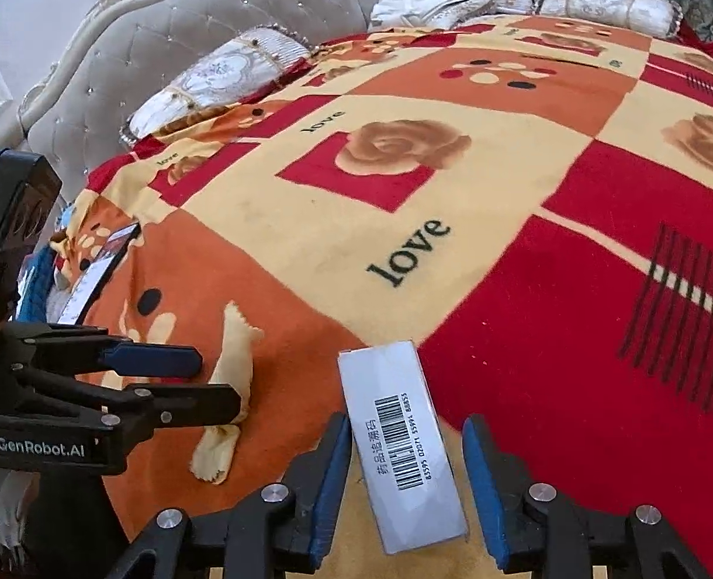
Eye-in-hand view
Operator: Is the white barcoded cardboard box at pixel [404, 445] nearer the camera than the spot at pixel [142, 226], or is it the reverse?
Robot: white barcoded cardboard box at pixel [404, 445]
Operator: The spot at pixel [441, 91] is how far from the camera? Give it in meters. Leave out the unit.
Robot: 0.372
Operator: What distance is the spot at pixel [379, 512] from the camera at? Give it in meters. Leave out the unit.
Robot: 0.085
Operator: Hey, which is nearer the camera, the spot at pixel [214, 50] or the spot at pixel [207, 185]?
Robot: spot at pixel [207, 185]
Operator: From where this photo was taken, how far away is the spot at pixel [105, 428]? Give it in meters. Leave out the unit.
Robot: 0.085
